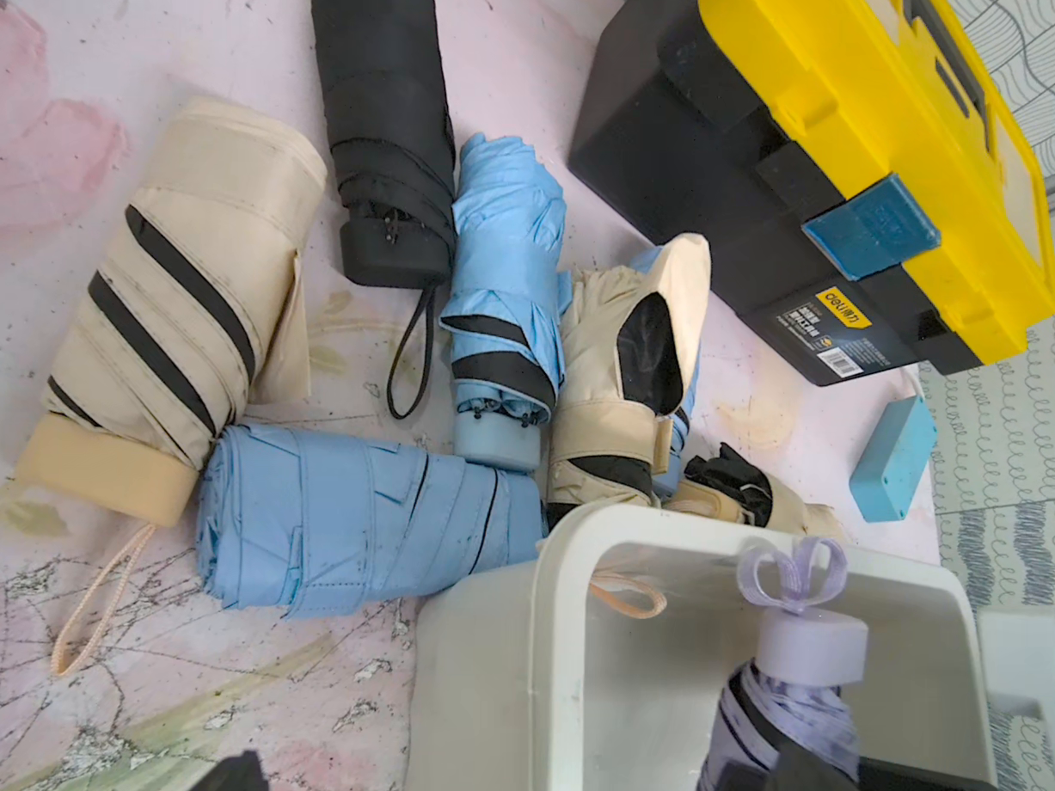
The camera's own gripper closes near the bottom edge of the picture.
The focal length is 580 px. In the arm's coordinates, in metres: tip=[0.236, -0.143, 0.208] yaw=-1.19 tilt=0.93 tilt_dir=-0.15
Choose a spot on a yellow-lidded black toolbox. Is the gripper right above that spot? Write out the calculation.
Yellow-lidded black toolbox: pixel (796, 121)
Where the gripper would land: (263, 705)
Offset right in the image ≈ 0.217 m
Offset up in the image ≈ 0.284 m
Image right, in the arm's axes = (cos(yaw), sin(yaw)) = (cos(-1.19), sin(-1.19)) = (0.372, -0.928)
Image up, in the arm's axes = (-sin(yaw), cos(yaw)) = (0.928, 0.372)
Move = offset right · image right + offset up · image up = 0.217 · (0.372, -0.928) + 0.284 · (0.928, 0.372) = (0.344, -0.096) m
New position = tip + move = (0.236, -0.143) + (0.344, -0.096) = (0.580, -0.239) m
Distance to move = √(0.344² + (-0.096)²) = 0.357 m
Lined up (within 0.02 m)? 0.357 ≥ 0.02, so no
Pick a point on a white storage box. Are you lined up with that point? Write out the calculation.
White storage box: pixel (567, 698)
Where the gripper would land: (263, 705)
Offset right in the image ≈ 0.046 m
Offset up in the image ≈ 0.008 m
Image right, in the arm's axes = (cos(yaw), sin(yaw)) = (cos(-1.19), sin(-1.19)) = (0.372, -0.928)
Image up, in the arm's axes = (-sin(yaw), cos(yaw)) = (0.928, 0.372)
Move = offset right · image right + offset up · image up = 0.046 · (0.372, -0.928) + 0.008 · (0.928, 0.372) = (0.025, -0.040) m
New position = tip + move = (0.236, -0.143) + (0.025, -0.040) = (0.261, -0.183) m
Distance to move = √(0.025² + (-0.040)²) = 0.047 m
Lined up (within 0.02 m)? 0.047 ≥ 0.02, so no
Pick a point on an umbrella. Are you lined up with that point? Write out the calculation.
Umbrella: pixel (498, 318)
Where the gripper would land: (263, 705)
Offset right in the image ≈ 0.081 m
Offset up in the image ≈ 0.171 m
Image right, in the arm's axes = (cos(yaw), sin(yaw)) = (cos(-1.19), sin(-1.19)) = (0.372, -0.928)
Image up, in the arm's axes = (-sin(yaw), cos(yaw)) = (0.928, 0.372)
Move = offset right · image right + offset up · image up = 0.081 · (0.372, -0.928) + 0.171 · (0.928, 0.372) = (0.189, -0.012) m
New position = tip + move = (0.236, -0.143) + (0.189, -0.012) = (0.425, -0.155) m
Distance to move = √(0.189² + (-0.012)²) = 0.189 m
Lined up (within 0.02 m)? 0.189 ≥ 0.02, so no
